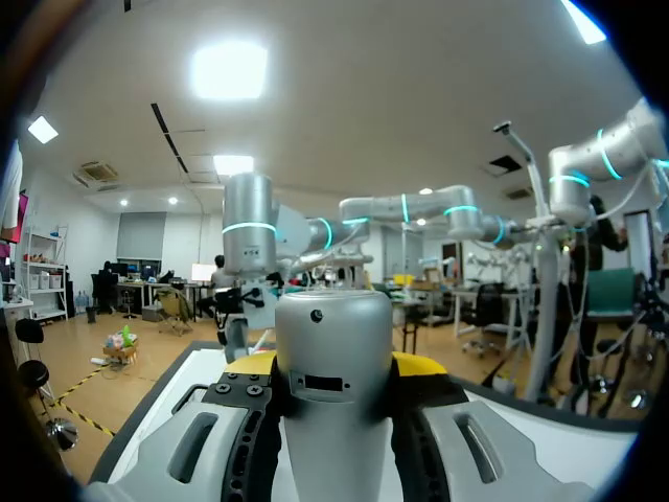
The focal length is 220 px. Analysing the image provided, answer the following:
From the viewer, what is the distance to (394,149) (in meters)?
2.60

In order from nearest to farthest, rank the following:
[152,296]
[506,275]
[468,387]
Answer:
1. [468,387]
2. [506,275]
3. [152,296]

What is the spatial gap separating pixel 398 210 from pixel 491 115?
82.09 inches

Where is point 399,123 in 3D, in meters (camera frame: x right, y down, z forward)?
(0.664, -1.495, 2.064)

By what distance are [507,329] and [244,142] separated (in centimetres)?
428.2

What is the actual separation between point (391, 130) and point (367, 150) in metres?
0.53

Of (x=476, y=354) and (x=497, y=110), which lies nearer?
(x=497, y=110)

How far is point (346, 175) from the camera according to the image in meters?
3.44

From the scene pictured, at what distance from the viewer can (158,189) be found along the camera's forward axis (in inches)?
121.90

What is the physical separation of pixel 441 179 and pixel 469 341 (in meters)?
2.63

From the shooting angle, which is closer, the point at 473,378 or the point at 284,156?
the point at 473,378

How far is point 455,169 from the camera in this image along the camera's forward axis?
9.604 ft

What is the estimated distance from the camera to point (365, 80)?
1.46 m

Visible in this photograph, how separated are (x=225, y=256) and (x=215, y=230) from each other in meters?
4.77

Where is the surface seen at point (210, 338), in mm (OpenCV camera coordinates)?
(-1976, 1216, 2821)

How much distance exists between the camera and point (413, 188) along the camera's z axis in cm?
381.6

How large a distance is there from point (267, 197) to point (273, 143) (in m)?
2.60

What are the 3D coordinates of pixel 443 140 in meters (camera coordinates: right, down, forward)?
(1.286, -1.464, 2.246)

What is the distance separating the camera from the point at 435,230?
205.59 inches

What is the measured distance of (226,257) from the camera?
0.35 metres

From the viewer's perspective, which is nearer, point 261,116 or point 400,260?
point 261,116

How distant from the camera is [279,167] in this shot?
312.7 cm

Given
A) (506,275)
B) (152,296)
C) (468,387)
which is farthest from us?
(152,296)
